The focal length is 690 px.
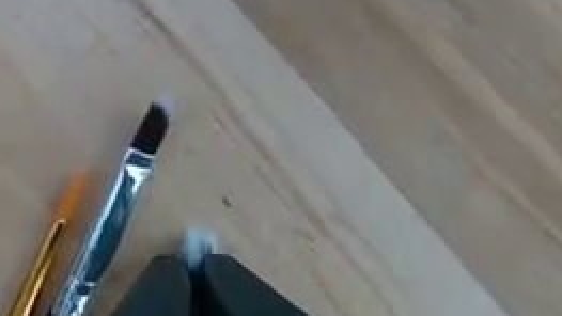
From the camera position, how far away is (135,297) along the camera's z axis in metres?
0.08

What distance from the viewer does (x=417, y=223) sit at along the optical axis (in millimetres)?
114

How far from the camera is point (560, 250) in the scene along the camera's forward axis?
116mm

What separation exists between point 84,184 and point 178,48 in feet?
0.09

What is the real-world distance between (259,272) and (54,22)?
5.2 cm

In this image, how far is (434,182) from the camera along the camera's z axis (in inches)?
4.44

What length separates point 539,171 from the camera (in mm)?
114

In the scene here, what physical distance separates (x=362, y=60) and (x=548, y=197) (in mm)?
35

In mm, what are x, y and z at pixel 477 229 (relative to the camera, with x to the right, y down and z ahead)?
(29, 11, 114)

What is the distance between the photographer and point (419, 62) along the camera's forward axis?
11.0cm

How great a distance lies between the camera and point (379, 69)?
109mm

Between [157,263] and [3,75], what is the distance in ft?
0.13

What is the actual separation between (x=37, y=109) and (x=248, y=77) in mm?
34

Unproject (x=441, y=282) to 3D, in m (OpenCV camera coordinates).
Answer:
(0.024, 0.019, 0.115)

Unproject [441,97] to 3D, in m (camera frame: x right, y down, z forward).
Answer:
(0.023, -0.009, 0.111)

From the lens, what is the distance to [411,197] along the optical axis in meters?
0.11

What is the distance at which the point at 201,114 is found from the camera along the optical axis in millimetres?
108

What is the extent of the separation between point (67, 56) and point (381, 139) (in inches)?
1.98
